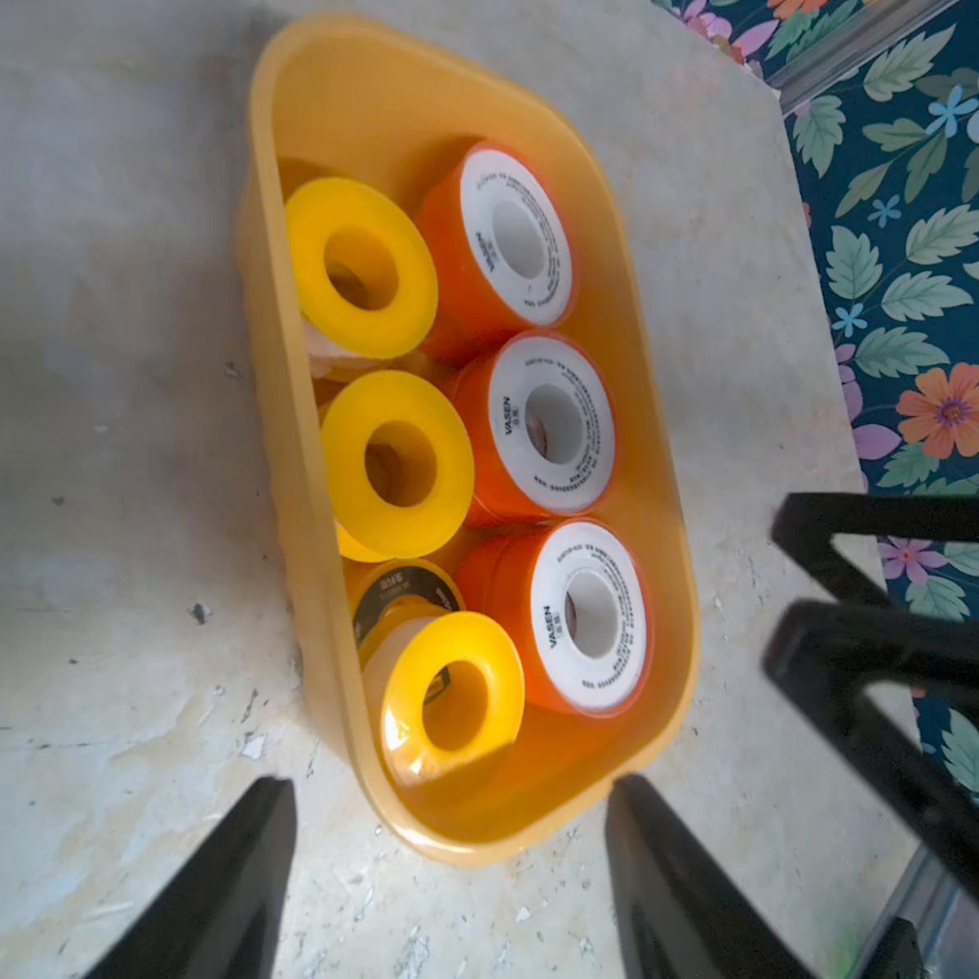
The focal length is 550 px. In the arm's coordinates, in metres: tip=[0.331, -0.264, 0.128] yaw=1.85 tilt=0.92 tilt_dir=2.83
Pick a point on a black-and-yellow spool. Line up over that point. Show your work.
Black-and-yellow spool: pixel (406, 590)
Going straight down, the gripper lands at: (344, 757)
Gap right in the picture ≈ 0.036 m
Gap up in the picture ≈ 0.042 m
Picture right, in the arm's axes = (cos(yaw), sin(yaw)) = (cos(1.85), sin(1.85)) = (-0.276, 0.961)
Picture up, in the arm's axes = (-sin(yaw), cos(yaw)) = (-0.961, -0.276)
Move = gap right × picture right + gap up × picture up = 0.036 × (-0.276, 0.961) + 0.042 × (-0.961, -0.276) = (-0.050, 0.023) m
Goal = tip + move = (0.331, -0.264) + (-0.050, 0.023) = (0.281, -0.241) m
Distance to move = √((-0.050)² + 0.023²) = 0.055 m
Lined up before the move (within 0.02 m)? 0.055 ≥ 0.02, so no
